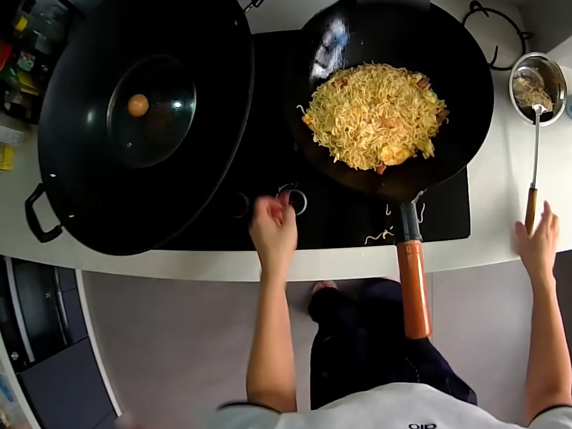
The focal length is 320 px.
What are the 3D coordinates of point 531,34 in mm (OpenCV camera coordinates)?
(505, -388, 439)

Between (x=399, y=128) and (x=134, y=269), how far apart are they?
0.59 meters

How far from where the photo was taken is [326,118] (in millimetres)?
437

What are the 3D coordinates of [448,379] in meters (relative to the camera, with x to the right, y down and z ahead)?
(0.296, 0.338, 0.502)

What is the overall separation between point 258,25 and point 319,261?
1.300ft

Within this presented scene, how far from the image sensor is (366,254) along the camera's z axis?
55.4 cm

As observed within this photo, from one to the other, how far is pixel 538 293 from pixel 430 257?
0.702 feet

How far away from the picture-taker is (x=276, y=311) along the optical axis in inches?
17.81

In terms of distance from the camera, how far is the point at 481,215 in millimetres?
513

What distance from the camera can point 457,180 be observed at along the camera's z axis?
1.709 feet

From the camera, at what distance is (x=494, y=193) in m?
0.51

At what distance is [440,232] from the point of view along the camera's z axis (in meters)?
0.53

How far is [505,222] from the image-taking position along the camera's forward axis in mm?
498

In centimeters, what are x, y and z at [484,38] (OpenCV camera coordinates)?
(39.5, -37.0, 48.6)

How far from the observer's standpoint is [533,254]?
0.41 m
